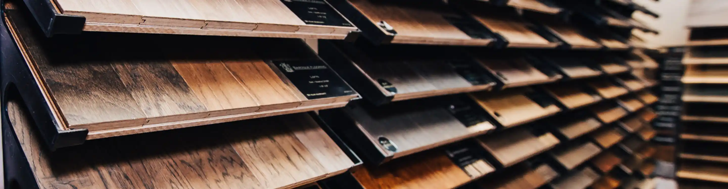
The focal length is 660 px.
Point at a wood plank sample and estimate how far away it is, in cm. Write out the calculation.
Position in the image: (164, 78)
Edges: (33, 72), (357, 96)
Span in the image = sqrt((357 - 33)^2 + (96 - 72)^2) = 325 px
Physical span: about 55.9 cm
Depth = focal length * physical span / span in the image = 660 * 55.9 / 325 = 113.5 cm
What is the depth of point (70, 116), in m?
0.982
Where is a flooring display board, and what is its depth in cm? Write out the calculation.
Position in the image: (405, 126)
Edges: (334, 129), (493, 125)
Span in the image = sqrt((493 - 334)^2 + (129 - 125)^2) = 159 px
Physical span: about 41.3 cm
Depth = focal length * physical span / span in the image = 660 * 41.3 / 159 = 171.4 cm
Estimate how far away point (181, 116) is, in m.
1.098
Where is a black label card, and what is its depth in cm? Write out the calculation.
Position in the image: (314, 78)
Edges: (273, 62), (354, 94)
Span in the image = sqrt((354 - 273)^2 + (94 - 62)^2) = 87 px
Physical span: about 18.7 cm
Depth = focal length * physical span / span in the image = 660 * 18.7 / 87 = 141.9 cm
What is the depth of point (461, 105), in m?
2.079
